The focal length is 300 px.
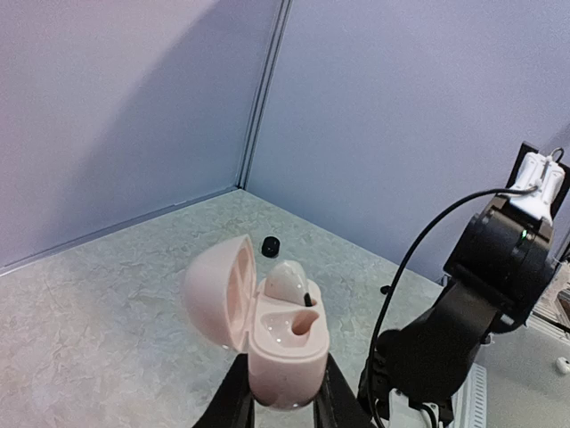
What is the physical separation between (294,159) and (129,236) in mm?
552

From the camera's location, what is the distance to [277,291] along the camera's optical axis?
81 millimetres

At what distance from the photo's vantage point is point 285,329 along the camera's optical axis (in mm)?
72

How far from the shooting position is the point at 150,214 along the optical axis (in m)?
0.717

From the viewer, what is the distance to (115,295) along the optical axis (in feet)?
1.476

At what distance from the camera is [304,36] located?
82.7 cm

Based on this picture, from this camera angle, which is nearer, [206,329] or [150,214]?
[206,329]

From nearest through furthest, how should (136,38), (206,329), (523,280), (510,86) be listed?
(206,329)
(523,280)
(136,38)
(510,86)

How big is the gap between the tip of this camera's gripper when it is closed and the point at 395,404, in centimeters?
19.7

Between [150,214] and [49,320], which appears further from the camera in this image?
[150,214]

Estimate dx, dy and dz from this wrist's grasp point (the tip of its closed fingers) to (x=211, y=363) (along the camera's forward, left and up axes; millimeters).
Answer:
(302, 103, -170)

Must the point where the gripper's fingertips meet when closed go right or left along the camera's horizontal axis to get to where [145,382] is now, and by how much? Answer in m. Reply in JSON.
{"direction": "left", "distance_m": 0.183}

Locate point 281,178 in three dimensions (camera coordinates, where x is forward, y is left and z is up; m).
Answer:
(0.993, 0.002, 0.101)

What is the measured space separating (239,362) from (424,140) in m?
0.803

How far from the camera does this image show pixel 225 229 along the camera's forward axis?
74.4 centimetres

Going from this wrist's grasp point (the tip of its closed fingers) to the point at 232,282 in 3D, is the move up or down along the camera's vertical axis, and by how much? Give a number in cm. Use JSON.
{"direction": "up", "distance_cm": 3.4}

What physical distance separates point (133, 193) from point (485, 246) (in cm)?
69.5

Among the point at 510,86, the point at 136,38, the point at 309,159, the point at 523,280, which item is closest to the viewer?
the point at 523,280

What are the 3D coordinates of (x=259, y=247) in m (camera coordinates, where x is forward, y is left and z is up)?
(0.710, 0.054, -0.088)

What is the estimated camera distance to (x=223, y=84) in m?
0.776

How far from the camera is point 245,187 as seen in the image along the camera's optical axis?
1.071 meters

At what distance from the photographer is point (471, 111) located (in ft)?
2.162

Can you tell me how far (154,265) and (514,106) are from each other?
36.48 inches

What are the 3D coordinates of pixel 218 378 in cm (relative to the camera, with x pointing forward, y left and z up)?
(37.5, 8.9, -23.6)

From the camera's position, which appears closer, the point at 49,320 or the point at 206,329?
the point at 206,329

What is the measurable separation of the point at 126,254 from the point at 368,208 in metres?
0.657

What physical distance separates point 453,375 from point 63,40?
2.137 ft
